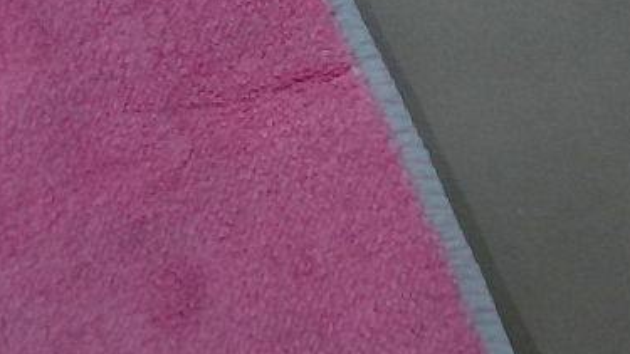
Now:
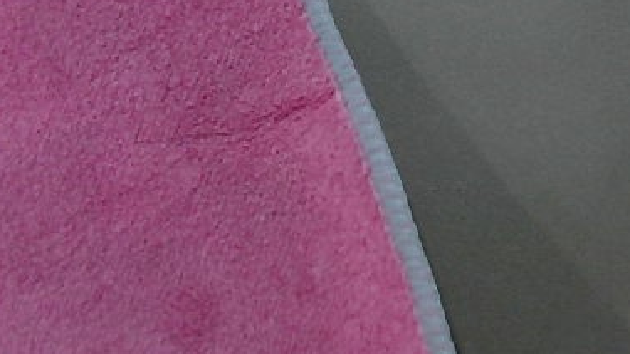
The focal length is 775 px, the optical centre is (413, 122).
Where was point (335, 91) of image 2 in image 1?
moved
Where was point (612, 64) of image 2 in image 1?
out of view
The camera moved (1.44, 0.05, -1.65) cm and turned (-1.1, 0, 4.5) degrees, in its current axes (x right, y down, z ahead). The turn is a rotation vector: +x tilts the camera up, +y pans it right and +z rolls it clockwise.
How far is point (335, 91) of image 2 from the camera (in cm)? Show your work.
Match in image 1: it moved, so can't triangulate
Estimated depth ≈ 20.1 cm
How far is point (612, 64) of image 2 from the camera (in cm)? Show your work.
Match in image 1: out of view, so can't triangulate
Estimated depth ≈ 19.5 cm
